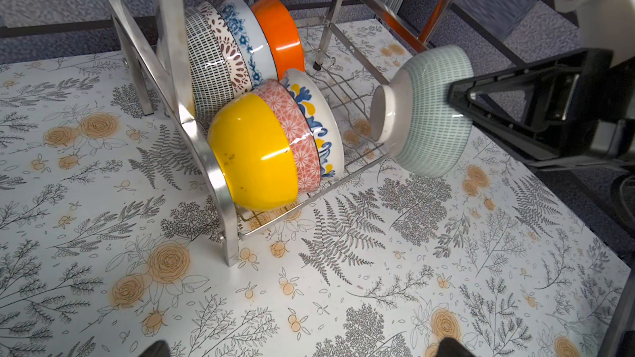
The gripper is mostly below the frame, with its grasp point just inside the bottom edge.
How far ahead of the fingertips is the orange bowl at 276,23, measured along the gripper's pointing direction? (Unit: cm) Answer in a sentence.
The forward offset of the orange bowl at 276,23 from the gripper's fingertips along the approach axis is 28.5 centimeters.

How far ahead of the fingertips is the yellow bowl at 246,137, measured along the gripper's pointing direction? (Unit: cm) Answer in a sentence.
The forward offset of the yellow bowl at 246,137 from the gripper's fingertips along the approach axis is 15.9 centimeters.

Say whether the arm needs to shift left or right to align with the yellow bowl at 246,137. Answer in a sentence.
Compared with the jaws, the yellow bowl at 246,137 is off to the left.

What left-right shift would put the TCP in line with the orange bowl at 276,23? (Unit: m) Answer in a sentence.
The left-right offset of the orange bowl at 276,23 with respect to the end effector is 0.026 meters to the left.

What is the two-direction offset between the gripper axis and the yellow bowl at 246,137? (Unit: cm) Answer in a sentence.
To line the gripper up with the yellow bowl at 246,137 in its own frame, it should move 4.4 centimeters to the left and 2.8 centimeters up.

